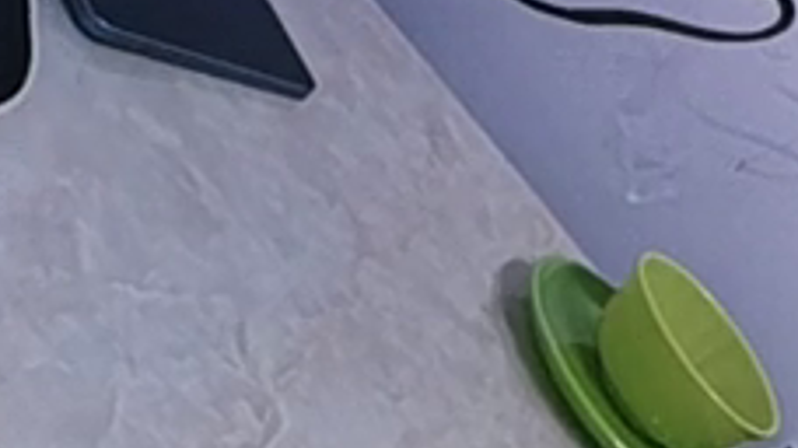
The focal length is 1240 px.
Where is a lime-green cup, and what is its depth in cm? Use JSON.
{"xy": [687, 386], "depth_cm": 56.2}
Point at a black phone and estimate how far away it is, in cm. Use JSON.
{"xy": [145, 1], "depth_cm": 50.4}
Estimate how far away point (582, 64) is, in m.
0.789
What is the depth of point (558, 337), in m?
0.578
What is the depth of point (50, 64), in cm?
44.1
